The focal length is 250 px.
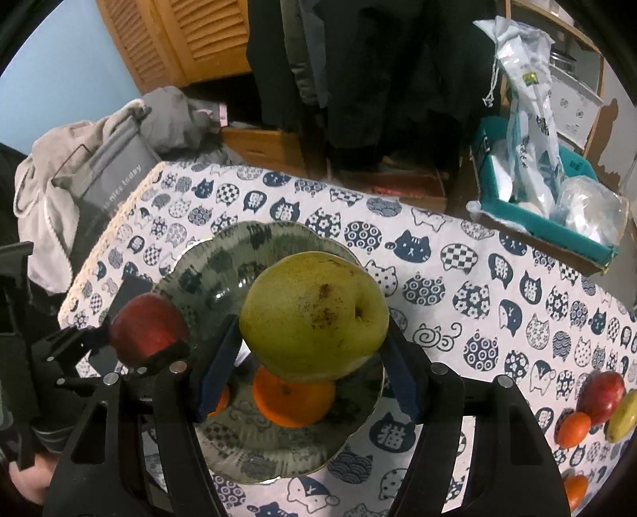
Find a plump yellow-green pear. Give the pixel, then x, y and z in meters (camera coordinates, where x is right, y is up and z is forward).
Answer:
[315,314], at (0.002, -0.020, 0.082)

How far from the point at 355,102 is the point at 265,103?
0.224 metres

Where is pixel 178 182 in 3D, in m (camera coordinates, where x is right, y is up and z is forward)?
(-0.226, 0.131, 0.374)

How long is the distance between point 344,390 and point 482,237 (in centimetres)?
20.7

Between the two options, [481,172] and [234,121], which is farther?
[234,121]

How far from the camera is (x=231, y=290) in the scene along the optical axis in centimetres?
27.6

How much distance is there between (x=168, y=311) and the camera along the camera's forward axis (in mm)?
165

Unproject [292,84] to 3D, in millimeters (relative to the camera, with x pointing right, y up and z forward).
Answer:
(-31, 345, 404)

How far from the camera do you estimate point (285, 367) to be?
8.6 centimetres

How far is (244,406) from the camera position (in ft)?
0.668

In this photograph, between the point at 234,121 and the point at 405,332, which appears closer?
the point at 405,332

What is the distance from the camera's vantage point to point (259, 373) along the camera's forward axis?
0.567ft

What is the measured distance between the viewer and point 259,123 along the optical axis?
73.8 centimetres

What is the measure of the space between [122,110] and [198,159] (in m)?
0.318

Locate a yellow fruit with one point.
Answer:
(623, 416)

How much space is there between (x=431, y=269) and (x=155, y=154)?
1.915ft

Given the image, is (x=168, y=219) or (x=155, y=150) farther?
(x=155, y=150)

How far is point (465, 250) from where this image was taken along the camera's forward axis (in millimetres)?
215

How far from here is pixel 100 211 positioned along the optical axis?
370 mm
